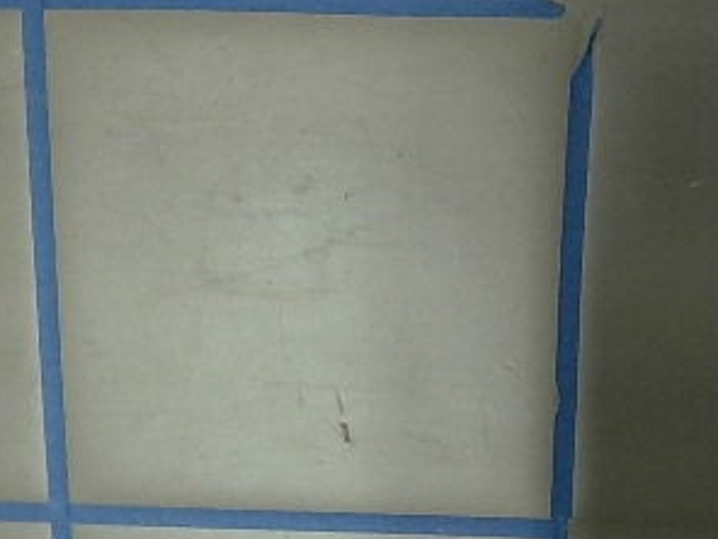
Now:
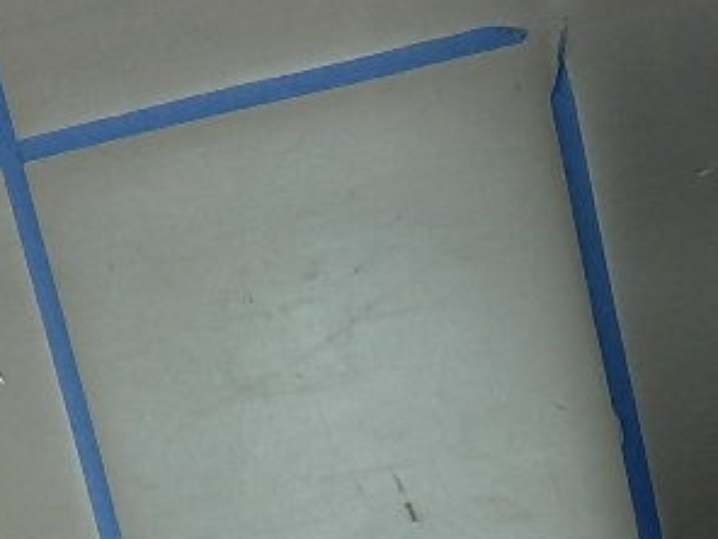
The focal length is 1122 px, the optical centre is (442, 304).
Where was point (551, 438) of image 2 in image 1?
[493, 395]
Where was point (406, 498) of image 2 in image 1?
[343, 419]
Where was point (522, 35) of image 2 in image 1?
[560, 11]
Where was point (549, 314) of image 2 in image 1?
[520, 280]
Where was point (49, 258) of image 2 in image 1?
[50, 110]
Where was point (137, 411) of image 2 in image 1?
[104, 278]
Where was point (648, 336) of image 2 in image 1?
[607, 322]
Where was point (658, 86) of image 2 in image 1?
[676, 91]
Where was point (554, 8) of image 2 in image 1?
out of view
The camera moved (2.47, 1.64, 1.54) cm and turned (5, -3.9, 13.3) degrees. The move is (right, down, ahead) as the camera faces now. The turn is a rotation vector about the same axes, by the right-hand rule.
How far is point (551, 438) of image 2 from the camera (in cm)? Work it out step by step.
Match in image 1: (493, 395)
Lens distortion: small
Without the rotation = (493, 395) rotated by (-5, 3.9, -13.3) degrees = (602, 471)
Parallax in x = 602 − 551 = 51 px
Pixels from centre = 602 − 442 = 160 px
Depth = (focal length × move right − pixels from centre × move ahead) / parallax = (1122 × 2.47 − 160 × 1.54) / 51 = (2771.34 − 246.4) / 51 = 2524.94 / 51 = 49.5 cm
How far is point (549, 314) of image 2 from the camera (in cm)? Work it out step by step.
Match in image 1: (520, 280)
Lens distortion: small
Without the rotation = (520, 280) rotated by (-5, 3.9, -13.3) degrees = (600, 351)
Parallax in x = 600 − 549 = 51 px
Pixels from centre = 600 − 442 = 158 px
Depth = (focal length × move right − pixels from centre × move ahead) / parallax = (1122 × 2.47 − 158 × 1.54) / 51 = (2771.34 − 243.32) / 51 = 2528.02 / 51 = 49.6 cm
